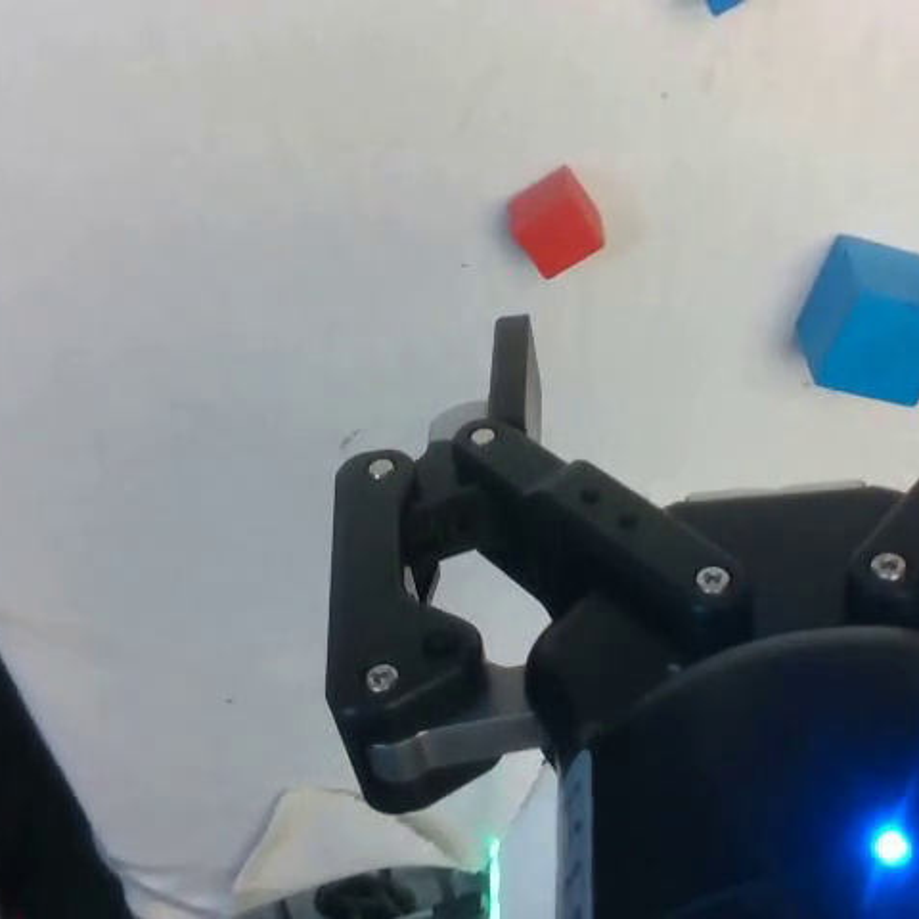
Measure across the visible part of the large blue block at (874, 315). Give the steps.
Physical size: about 6.8 cm
Edge pixels: (856, 396), (890, 246)
Size in pixels = sqrt((890 - 856)^2 + (396 - 246)^2) = 154 px
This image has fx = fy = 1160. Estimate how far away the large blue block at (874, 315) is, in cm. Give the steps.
Distance from the camera = focal length * physical size / size in pixels = 1160 * 6.8 / 154 = 51.2 cm
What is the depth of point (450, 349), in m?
0.546
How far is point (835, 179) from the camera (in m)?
0.497
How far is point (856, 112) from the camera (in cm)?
47.9
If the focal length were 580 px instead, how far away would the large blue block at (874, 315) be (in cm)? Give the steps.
Distance from the camera = focal length * physical size / size in pixels = 580 * 6.8 / 154 = 25.6 cm
